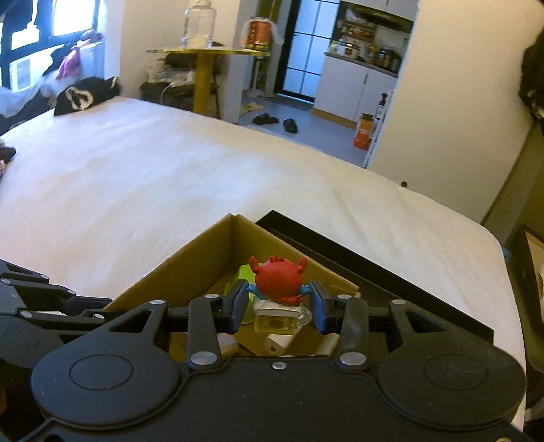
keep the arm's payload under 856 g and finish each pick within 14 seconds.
How far is the red crab toy seen at (277, 283) from me, looking through this camera? I need it in centimeters. Answer: About 12.5 cm.
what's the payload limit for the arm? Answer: under 856 g
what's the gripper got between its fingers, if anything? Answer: it looks like it's gripping a red crab-shaped thing with a small clear part below it.
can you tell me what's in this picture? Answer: a black two-fingered gripper holds a red crab-like item over an open cardboard box on a big white surface, with a yellow table and a kitchen-like area in the background.
does pixel (195, 128) sit further than 40 cm away from the lens Answer: Yes.
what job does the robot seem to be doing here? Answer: moving an item into or out of a box
